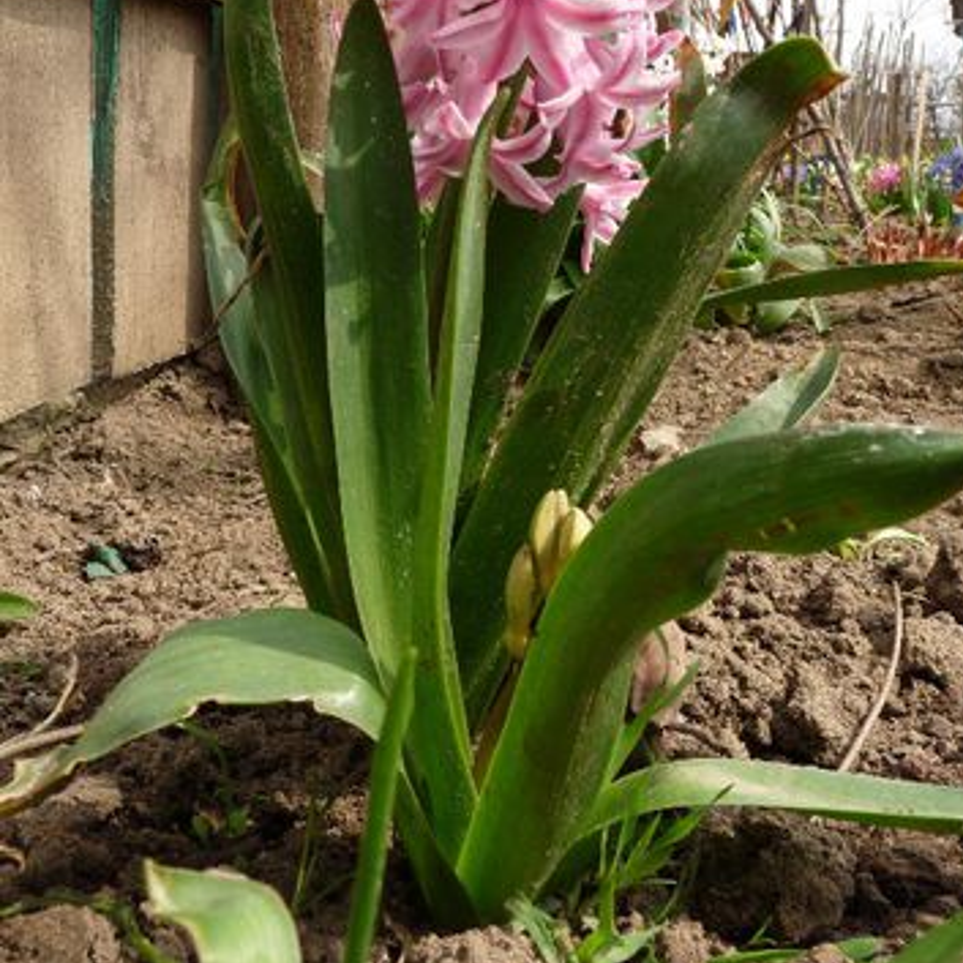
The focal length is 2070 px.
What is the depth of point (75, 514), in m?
0.891
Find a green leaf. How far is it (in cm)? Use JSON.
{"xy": [279, 219], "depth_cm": 61.1}
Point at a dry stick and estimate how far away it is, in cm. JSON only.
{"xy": [882, 691], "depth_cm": 70.7}
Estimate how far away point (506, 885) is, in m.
0.583
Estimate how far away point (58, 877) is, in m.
0.597
